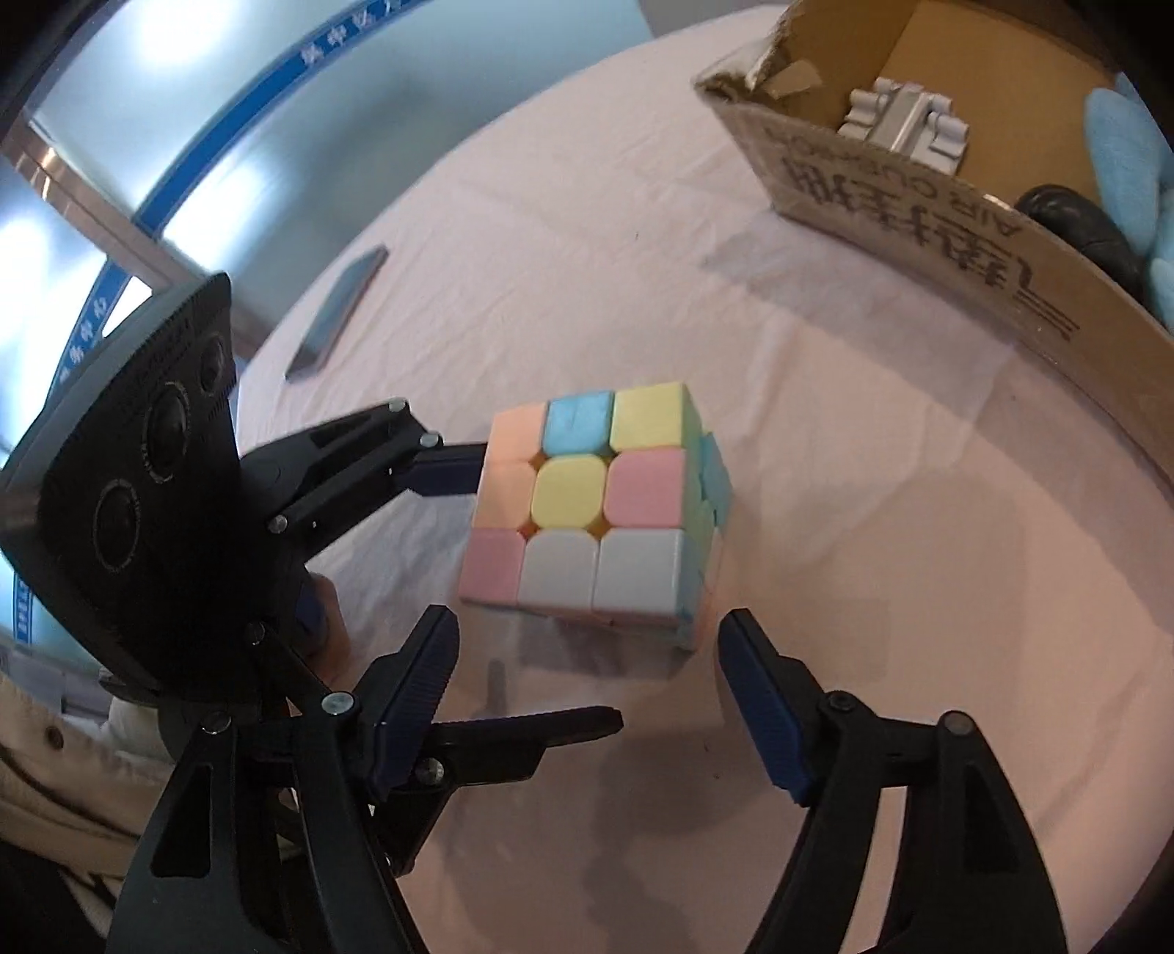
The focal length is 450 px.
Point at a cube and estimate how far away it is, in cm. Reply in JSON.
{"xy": [594, 505], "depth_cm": 11.3}
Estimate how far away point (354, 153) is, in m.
0.99
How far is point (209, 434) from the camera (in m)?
0.10
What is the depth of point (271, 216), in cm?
95.5
